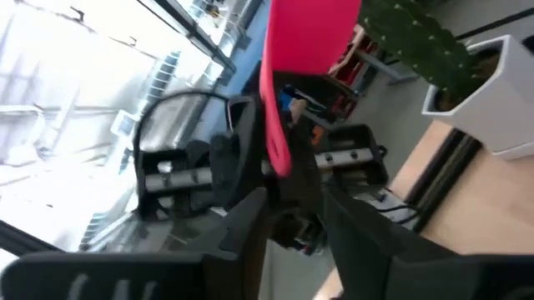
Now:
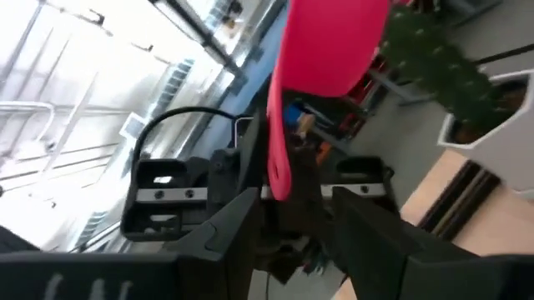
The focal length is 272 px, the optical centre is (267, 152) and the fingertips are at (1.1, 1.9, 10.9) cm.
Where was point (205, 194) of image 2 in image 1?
[210, 178]
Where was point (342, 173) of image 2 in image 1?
[333, 141]
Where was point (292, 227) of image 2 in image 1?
[292, 196]
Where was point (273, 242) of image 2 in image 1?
[277, 212]
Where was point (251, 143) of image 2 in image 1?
[249, 125]
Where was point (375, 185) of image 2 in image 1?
[363, 150]
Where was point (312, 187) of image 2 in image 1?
[307, 158]
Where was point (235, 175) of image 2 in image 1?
[236, 157]
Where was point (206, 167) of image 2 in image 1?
[206, 150]
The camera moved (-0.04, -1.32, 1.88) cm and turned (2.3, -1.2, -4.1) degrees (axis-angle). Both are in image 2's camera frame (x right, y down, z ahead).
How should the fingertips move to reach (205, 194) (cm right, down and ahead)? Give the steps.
Match in image 1: (210, 178)
Lens distortion: small
With the camera's turn undone = (210, 178) rotated by (-2.3, 1.2, 4.1) degrees = (214, 185)
Shift in x = 214 - 205 = 9 px, too small to triangulate
Depth ≈ 18.4 cm
Right of the camera = (x - centre x) × depth / focal length = (205 - 267) × 18.4 / 272 = -4.2 cm
Down from the camera = (y - centre y) × depth / focal length = (194 - 152) × 18.4 / 272 = 2.8 cm
Offset = (right, down, depth) - fingertips = (-4.2, 2.8, 18.4) - (1.1, 1.9, 10.9) = (-5.3, 0.9, 7.5) cm
Between the fingers? no
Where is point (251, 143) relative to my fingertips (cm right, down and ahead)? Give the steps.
Match in image 1: (249, 125)
Lens distortion: small
With the camera's turn undone = (249, 125) rotated by (-2.3, 1.2, 4.1) degrees = (256, 135)
Shift in y = 135 - 143 = -8 px, too small to triangulate
Depth ≈ 14.0 cm
Right of the camera = (x - centre x) × depth / focal length = (251 - 267) × 14.0 / 272 = -0.8 cm
Down from the camera = (y - centre y) × depth / focal length = (143 - 152) × 14.0 / 272 = -0.5 cm
Offset = (right, down, depth) - fingertips = (-0.8, -0.5, 14.0) - (1.1, 1.9, 10.9) = (-1.9, -2.4, 3.1) cm
Between the fingers? no
